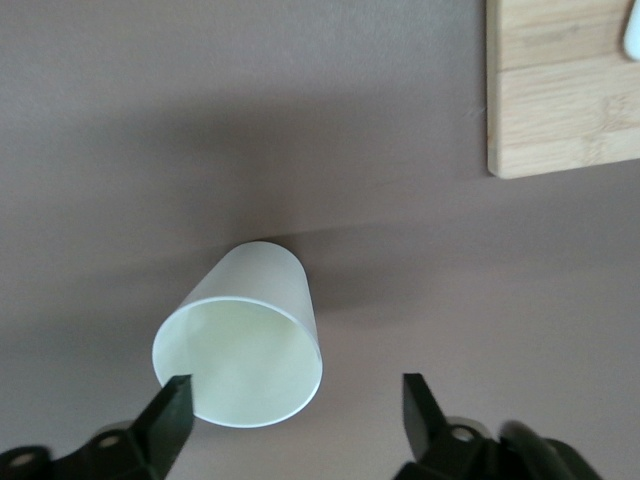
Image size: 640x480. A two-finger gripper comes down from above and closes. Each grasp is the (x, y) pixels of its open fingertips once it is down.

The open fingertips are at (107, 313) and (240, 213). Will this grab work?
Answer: No

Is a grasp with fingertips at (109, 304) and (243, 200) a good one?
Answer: No

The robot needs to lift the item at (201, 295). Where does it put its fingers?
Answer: [[159, 307], [330, 348]]

